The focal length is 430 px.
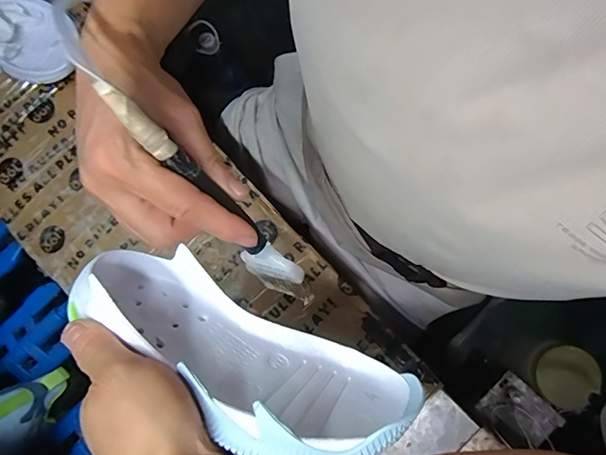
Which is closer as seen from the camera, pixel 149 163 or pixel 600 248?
pixel 600 248

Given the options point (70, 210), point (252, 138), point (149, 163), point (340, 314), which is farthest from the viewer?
point (252, 138)

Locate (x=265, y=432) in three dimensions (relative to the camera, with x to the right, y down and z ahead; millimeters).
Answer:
(-18, 107, 231)

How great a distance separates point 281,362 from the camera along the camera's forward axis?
0.30 metres

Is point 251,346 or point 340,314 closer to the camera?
point 251,346

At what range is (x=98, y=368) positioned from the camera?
0.811ft

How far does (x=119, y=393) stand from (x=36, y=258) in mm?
394

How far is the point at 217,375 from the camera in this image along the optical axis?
0.898 feet

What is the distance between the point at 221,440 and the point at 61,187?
1.427 feet

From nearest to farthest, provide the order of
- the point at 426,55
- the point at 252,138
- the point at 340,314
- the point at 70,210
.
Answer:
the point at 426,55
the point at 340,314
the point at 70,210
the point at 252,138

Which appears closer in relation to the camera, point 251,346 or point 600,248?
point 600,248

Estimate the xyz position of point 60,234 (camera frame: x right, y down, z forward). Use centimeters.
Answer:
(-28.6, 0.8, 55.1)

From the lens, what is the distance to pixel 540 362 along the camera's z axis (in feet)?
1.62

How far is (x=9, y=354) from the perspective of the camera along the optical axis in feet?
1.90

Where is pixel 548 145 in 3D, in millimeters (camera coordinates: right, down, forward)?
(98, -33, 162)

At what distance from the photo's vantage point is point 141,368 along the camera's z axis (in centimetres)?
24.0

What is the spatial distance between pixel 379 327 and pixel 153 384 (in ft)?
0.99

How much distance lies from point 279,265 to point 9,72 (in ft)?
1.63

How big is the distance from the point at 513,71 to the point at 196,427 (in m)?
0.22

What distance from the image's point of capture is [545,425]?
0.51 metres

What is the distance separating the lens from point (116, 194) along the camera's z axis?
257 millimetres

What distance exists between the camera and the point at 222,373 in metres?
0.28
